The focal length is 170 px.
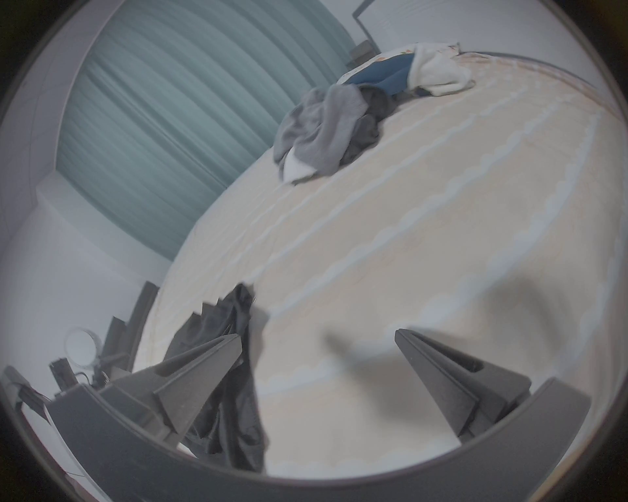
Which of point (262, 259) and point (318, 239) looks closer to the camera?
point (318, 239)

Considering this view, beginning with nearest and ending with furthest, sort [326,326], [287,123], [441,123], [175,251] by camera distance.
[326,326]
[441,123]
[287,123]
[175,251]

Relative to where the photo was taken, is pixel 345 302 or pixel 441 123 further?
pixel 441 123

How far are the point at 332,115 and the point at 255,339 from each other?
1.096ft

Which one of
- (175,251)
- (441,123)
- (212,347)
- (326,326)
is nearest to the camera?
(212,347)

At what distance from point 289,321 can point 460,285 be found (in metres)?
0.15

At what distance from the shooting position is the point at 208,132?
113.2 centimetres

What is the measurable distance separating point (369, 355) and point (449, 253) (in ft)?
0.30

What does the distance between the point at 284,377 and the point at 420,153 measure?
0.935 feet

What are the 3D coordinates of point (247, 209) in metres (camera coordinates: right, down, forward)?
(-0.191, -0.122, 0.462)

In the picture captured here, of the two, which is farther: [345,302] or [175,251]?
[175,251]

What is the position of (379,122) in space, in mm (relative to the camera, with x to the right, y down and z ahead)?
(134, -267, 284)

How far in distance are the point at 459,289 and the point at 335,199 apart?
178 millimetres

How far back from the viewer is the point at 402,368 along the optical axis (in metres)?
0.09

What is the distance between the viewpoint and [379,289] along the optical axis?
12.4 centimetres

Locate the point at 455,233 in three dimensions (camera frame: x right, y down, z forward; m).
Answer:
(0.108, -0.014, 0.107)

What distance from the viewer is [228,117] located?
108.3 centimetres

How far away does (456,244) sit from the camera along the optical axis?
0.10 meters

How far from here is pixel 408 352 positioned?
7.4 cm

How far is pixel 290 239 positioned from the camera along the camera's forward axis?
0.774 ft

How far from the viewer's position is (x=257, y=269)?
24.7cm

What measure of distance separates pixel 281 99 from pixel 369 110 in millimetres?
1297

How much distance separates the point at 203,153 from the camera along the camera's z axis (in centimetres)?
124.7
